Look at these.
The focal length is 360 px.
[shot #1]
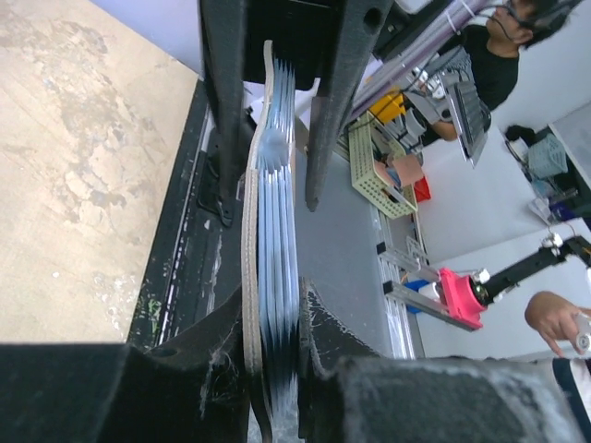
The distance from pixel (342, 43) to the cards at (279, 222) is 8.5 cm.
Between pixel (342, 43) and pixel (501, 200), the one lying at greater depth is pixel (501, 200).
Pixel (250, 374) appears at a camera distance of 9.2 cm.
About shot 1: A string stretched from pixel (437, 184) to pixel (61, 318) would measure 336.0 cm.
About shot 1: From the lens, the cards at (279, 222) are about 10.4 cm away.
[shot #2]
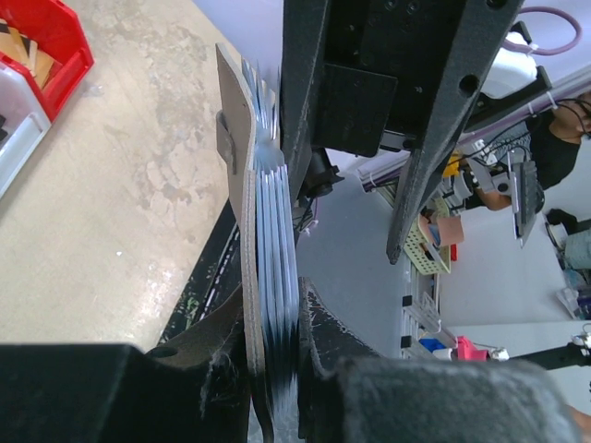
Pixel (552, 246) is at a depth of 273.7 cm.
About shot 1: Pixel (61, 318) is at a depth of 39.9 cm.
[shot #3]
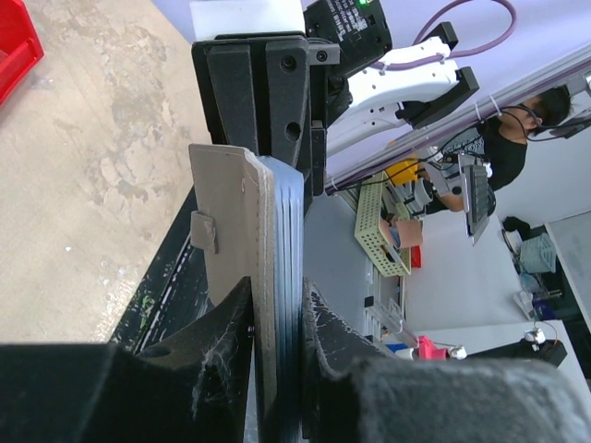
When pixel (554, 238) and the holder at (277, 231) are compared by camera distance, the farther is pixel (554, 238).
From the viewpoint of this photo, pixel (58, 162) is 45.2 cm away.
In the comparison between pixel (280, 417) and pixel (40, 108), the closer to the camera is pixel (280, 417).
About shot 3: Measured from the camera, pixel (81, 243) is 44.0 cm away.
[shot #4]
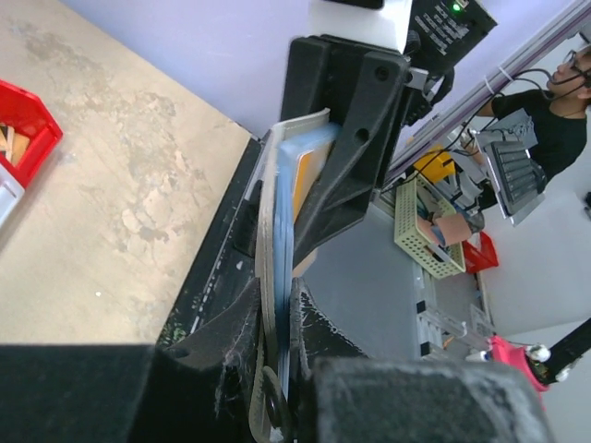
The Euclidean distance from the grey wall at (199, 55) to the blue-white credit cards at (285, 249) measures 82.2 cm.
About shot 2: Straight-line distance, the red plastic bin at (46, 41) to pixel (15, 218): 22.8 cm.
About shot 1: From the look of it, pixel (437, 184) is 334.2 cm from the camera.
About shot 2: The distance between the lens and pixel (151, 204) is 49.6 cm.
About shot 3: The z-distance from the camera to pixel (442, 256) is 329.3 cm.
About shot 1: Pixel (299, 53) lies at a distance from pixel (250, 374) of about 15.3 cm.
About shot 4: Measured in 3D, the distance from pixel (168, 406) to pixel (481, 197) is 171.5 cm.
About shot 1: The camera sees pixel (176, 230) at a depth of 55.9 cm.
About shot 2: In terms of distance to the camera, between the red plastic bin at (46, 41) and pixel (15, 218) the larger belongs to the red plastic bin at (46, 41).
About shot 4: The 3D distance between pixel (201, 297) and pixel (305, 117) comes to 45.5 cm.
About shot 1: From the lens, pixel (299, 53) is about 17.9 cm away.
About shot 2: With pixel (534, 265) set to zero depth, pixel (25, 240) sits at -236.7 cm.
